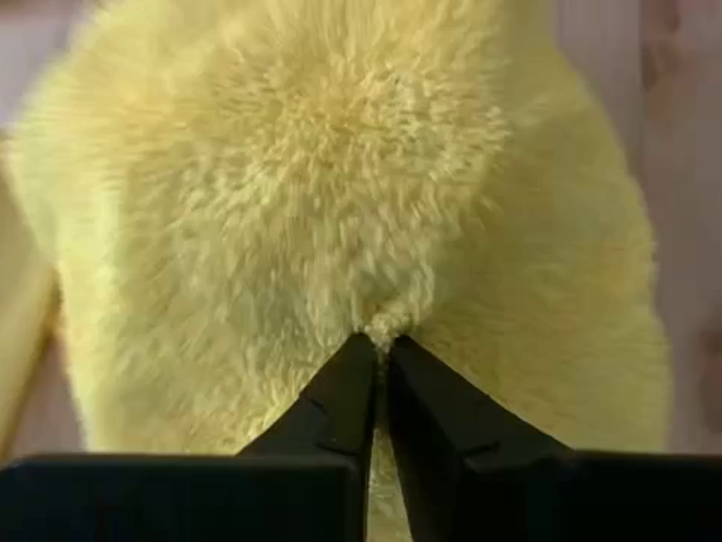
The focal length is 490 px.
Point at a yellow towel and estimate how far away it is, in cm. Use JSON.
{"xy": [313, 170], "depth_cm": 10.1}
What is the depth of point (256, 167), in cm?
10.2
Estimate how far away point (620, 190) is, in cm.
11.0
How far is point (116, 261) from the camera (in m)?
0.107
